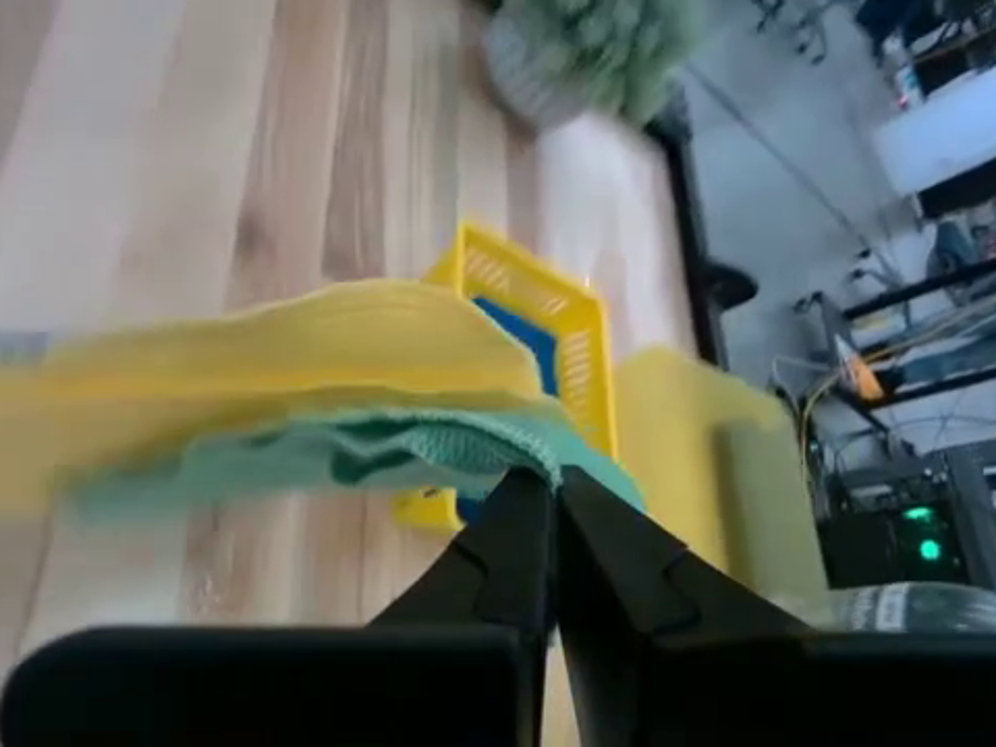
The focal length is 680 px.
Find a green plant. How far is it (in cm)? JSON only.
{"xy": [600, 46], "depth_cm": 41.3}
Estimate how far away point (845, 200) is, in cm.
467.6
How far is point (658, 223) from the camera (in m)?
0.616
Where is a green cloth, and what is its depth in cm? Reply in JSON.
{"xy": [391, 447], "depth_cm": 11.7}
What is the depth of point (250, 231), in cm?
31.1
